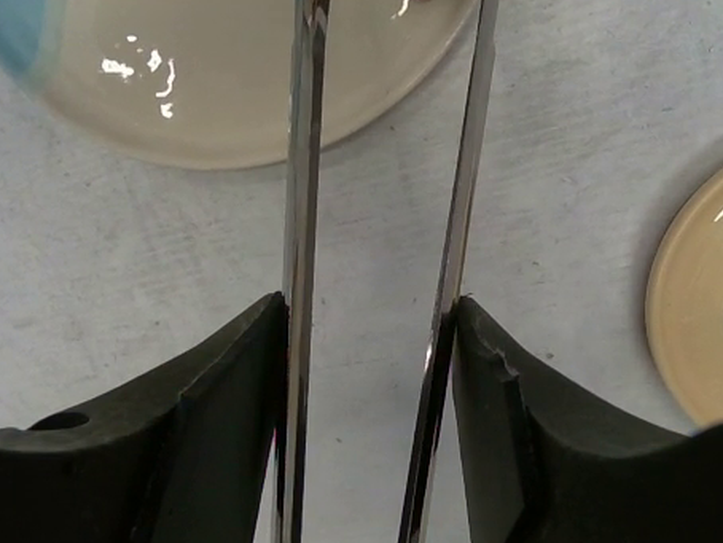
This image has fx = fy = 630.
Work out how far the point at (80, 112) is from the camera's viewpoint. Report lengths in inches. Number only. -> 8.9
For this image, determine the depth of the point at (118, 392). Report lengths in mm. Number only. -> 92
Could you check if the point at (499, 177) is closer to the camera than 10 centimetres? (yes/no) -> No
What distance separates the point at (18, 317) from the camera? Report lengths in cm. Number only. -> 27.2
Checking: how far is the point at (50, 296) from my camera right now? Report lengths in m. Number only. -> 0.265
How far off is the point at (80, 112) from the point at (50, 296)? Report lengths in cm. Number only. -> 8.3
